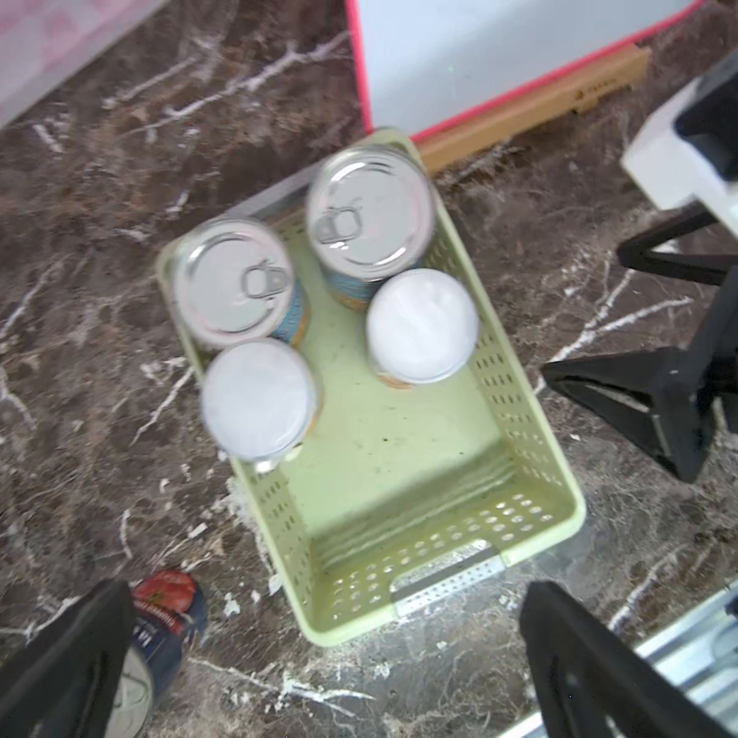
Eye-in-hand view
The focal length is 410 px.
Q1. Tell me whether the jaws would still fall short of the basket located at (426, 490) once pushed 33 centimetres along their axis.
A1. no

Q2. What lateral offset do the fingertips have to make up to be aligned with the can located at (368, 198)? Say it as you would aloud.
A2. right: three centimetres

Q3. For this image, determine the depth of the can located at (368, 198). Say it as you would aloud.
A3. twenty-seven centimetres

